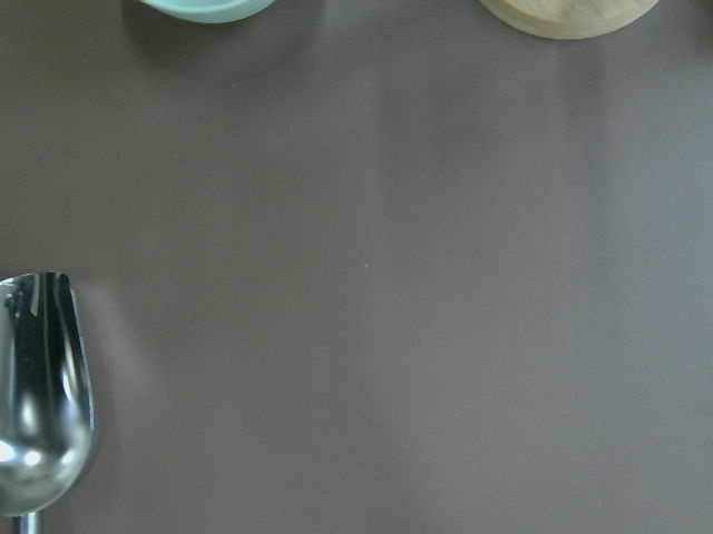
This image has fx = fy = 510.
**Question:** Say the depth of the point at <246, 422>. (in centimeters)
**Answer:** 34.2 cm

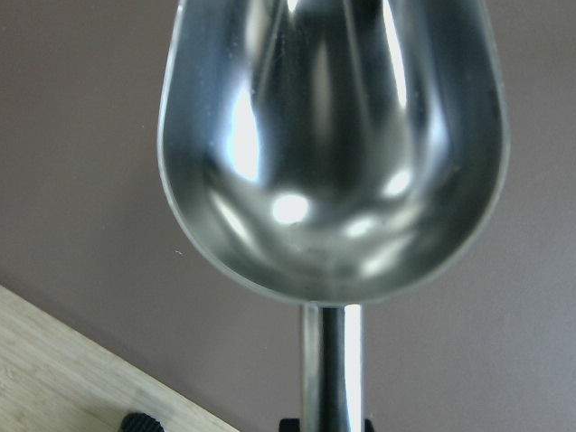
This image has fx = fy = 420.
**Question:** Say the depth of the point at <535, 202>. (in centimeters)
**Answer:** 29.8 cm

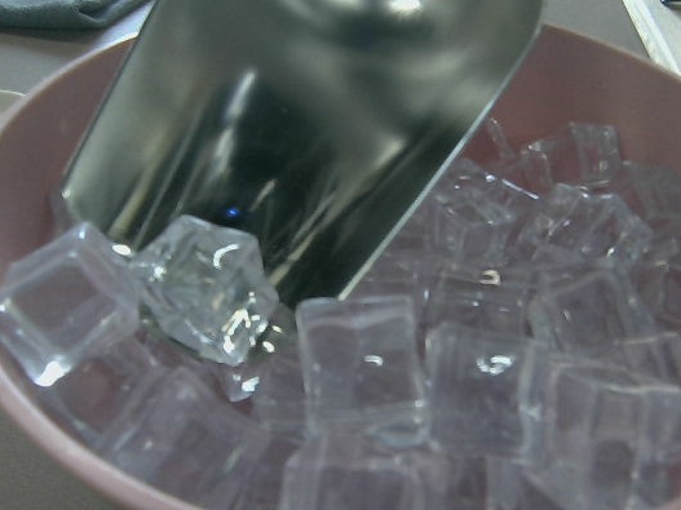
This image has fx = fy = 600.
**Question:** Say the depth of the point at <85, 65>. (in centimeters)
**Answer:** 17.6 cm

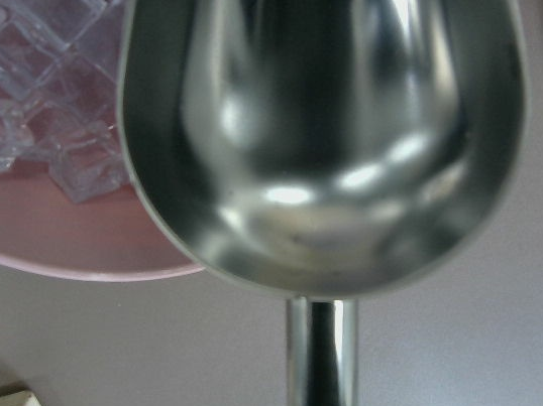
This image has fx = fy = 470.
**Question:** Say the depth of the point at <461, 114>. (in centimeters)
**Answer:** 9.0 cm

